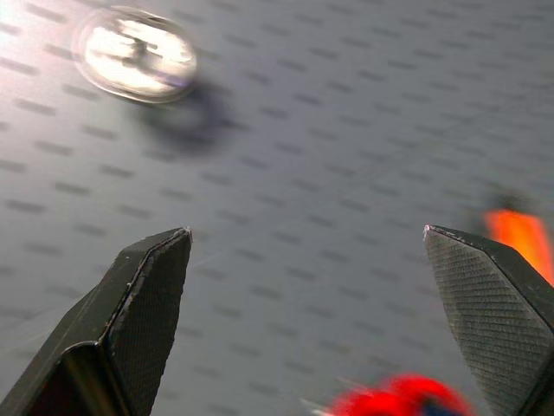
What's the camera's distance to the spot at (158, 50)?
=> The camera is 24.3 centimetres from the spot at (158, 50).
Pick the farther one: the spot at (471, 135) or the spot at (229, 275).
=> the spot at (471, 135)
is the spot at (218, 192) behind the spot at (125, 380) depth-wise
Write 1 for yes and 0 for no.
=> 1
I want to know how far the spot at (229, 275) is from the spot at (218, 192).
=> I'd say 5.9 centimetres.
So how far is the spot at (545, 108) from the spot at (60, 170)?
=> Somewhere around 41.6 centimetres.
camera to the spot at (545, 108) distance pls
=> I'd say 31.7 centimetres.
